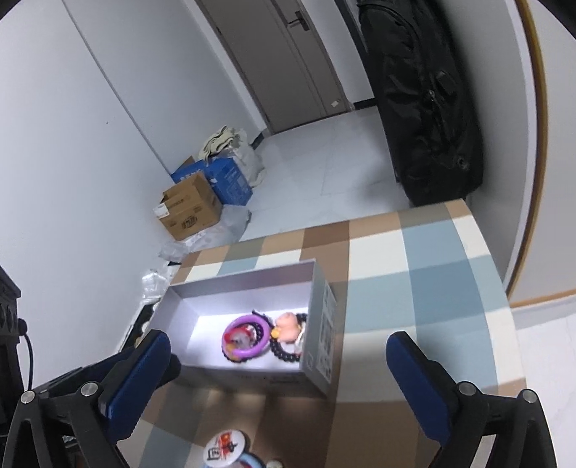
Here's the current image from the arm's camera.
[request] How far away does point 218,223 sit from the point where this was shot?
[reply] around 45.7 inches
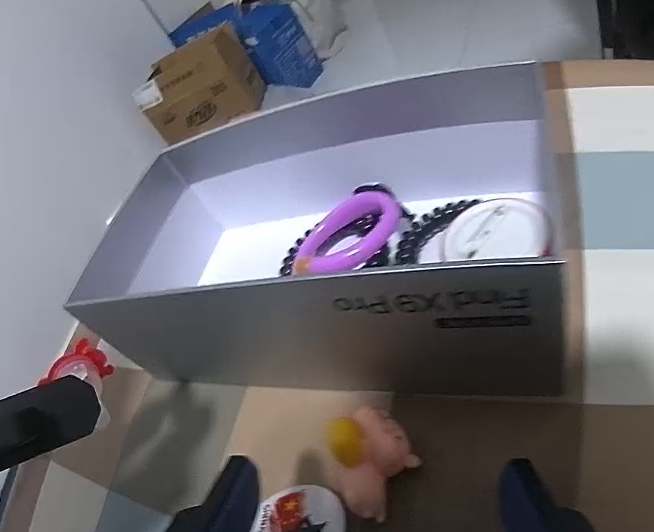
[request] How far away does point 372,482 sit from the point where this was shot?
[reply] around 4.6 inches
